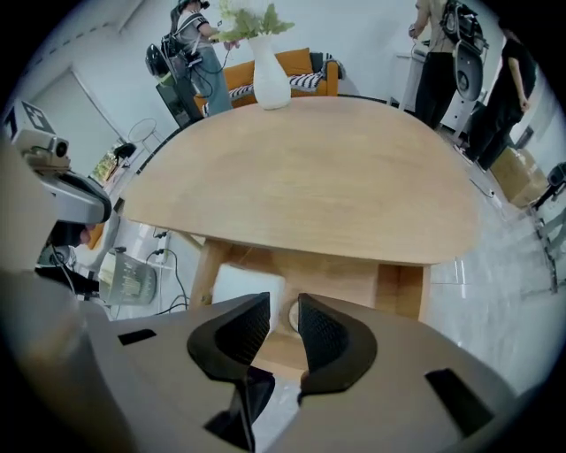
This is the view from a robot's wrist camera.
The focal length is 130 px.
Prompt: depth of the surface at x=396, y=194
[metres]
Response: 0.131 m.

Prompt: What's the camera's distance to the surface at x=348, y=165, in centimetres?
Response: 16.0 cm.

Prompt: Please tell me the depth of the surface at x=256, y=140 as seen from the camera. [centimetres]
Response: 23.0 cm.

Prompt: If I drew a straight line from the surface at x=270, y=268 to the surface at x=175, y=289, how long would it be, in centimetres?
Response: 78.6 cm.

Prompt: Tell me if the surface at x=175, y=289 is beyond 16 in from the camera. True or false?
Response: True.

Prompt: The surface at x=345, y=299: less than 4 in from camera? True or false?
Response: False.

